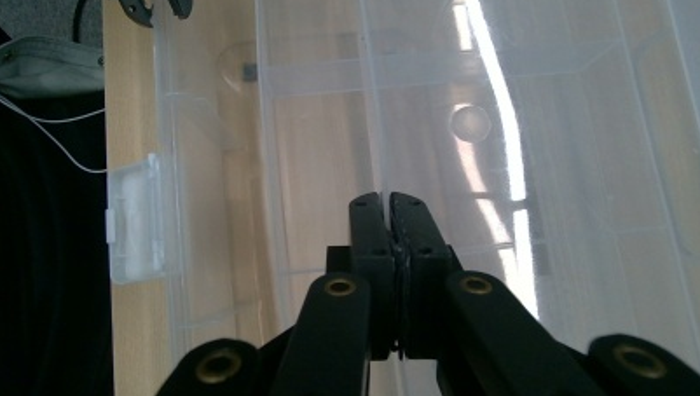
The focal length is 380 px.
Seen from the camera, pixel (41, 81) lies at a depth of 38.9 cm.
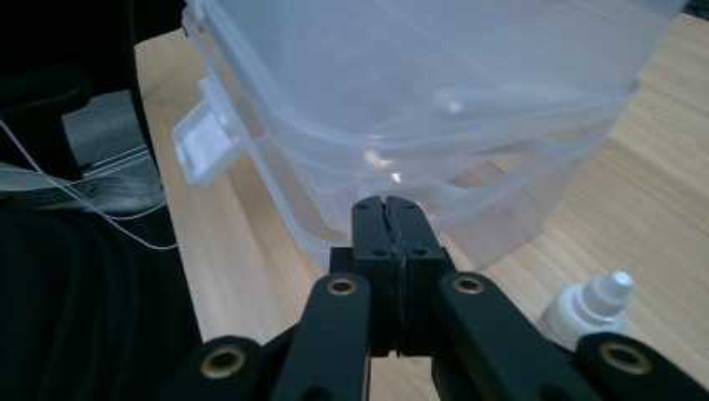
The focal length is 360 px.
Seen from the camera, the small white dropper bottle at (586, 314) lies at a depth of 16.8 cm.
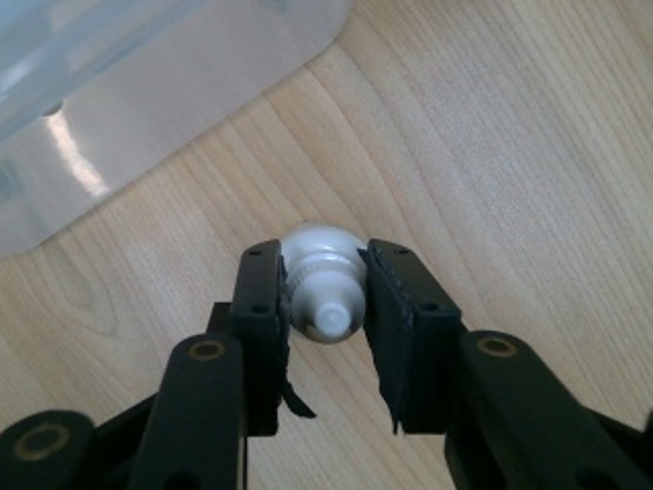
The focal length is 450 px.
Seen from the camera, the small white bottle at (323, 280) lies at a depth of 9.3 cm.
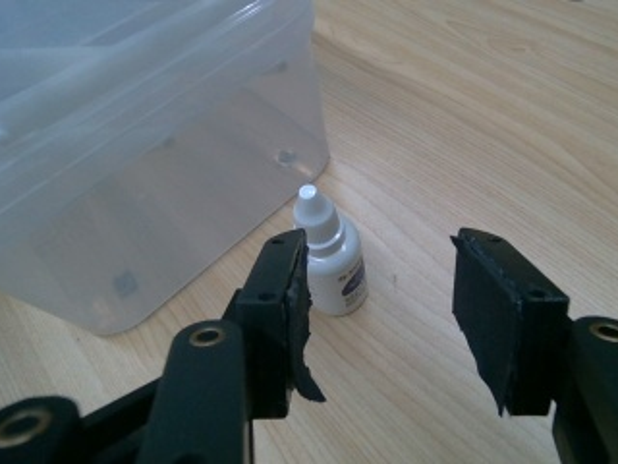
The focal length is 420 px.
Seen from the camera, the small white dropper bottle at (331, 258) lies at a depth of 16.8 cm.
